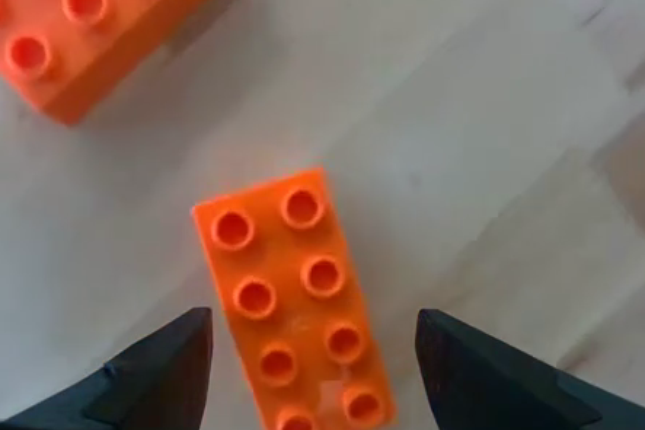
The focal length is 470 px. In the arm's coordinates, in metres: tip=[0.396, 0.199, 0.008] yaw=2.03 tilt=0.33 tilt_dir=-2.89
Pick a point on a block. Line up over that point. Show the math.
Block: pixel (274, 247)
Spot straight below the gripper: (323, 333)
Error right in the picture ≈ -0.011 m
Error up in the picture ≈ 0.020 m
Picture right, in the arm's axes = (cos(yaw), sin(yaw)) = (cos(2.03), sin(2.03)) = (-0.443, 0.896)
Picture up, in the arm's axes = (-sin(yaw), cos(yaw)) = (-0.896, -0.443)
Move = error right × picture right + error up × picture up = -0.011 × (-0.443, 0.896) + 0.020 × (-0.896, -0.443) = (-0.013, -0.019) m
New position = tip + move = (0.396, 0.199) + (-0.013, -0.019) = (0.383, 0.180) m
Distance to move = √((-0.013)² + (-0.019)²) = 0.023 m
Lined up already (within 0.02 m)? 0.023 ≥ 0.02, so no
